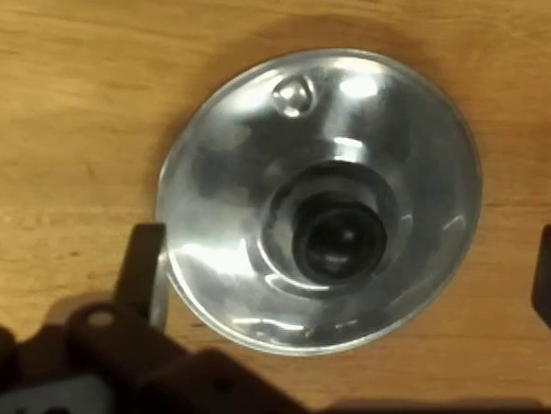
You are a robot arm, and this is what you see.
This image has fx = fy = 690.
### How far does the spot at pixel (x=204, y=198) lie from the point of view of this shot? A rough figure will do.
19 cm

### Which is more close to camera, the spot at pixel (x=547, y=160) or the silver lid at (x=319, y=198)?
the silver lid at (x=319, y=198)

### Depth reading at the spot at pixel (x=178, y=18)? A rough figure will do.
18 cm

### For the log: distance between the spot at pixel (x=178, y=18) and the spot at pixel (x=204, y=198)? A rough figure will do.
5 cm

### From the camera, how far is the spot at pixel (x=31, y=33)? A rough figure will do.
17 cm

